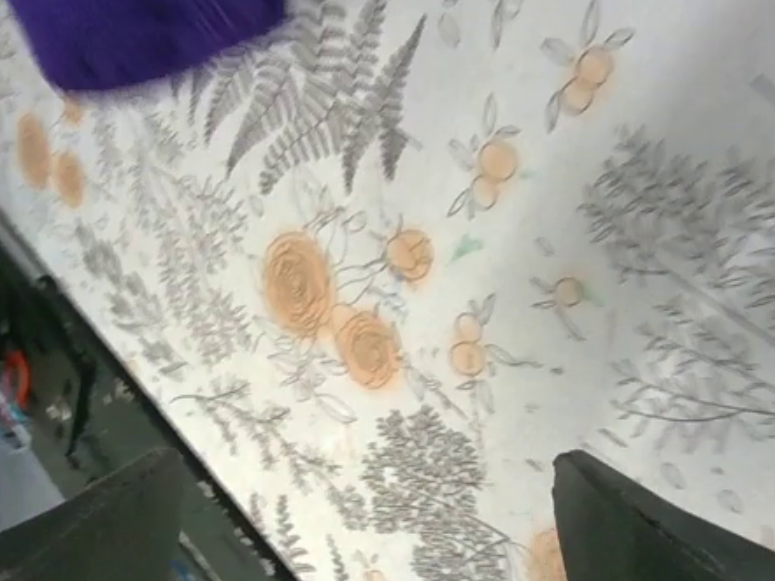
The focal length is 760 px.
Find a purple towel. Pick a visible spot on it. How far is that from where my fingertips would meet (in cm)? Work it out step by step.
Where the fingertips would meet: pixel (367, 461), depth ≈ 14.9 cm
Purple towel: pixel (130, 7), depth ≈ 17.2 cm
Forward = object depth − fingertip depth = 17.2 − 14.9 = 2.3 cm
Right of the fingertips ≈ -5.4 cm
Down from the fingertips ≈ -10.0 cm
Total distance = √(forward² + right² + down²) = √(2.3² + (-5.4)² + (-10.0)²) = 11.6 cm
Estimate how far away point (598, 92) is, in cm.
19.5
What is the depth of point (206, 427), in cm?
35.2
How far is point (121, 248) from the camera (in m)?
0.368
